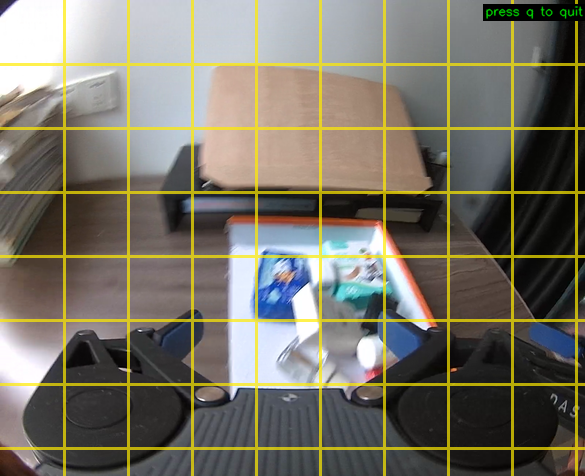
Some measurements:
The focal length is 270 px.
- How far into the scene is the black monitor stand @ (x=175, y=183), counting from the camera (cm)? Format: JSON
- {"answer_cm": 37.0}
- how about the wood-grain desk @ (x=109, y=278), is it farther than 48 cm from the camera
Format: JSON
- {"answer": false}
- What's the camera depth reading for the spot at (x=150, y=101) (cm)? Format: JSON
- {"answer_cm": 43.1}
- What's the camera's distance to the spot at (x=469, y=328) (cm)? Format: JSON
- {"answer_cm": 32.5}
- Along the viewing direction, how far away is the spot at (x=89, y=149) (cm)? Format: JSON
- {"answer_cm": 45.7}
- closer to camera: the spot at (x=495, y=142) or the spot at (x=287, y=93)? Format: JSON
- {"answer": "spot at (x=287, y=93)"}
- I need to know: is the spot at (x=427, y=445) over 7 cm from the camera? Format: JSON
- {"answer": false}
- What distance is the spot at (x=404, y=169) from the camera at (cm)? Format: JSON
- {"answer_cm": 43.1}
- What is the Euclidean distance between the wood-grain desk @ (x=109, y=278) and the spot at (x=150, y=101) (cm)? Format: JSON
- {"answer_cm": 35.6}
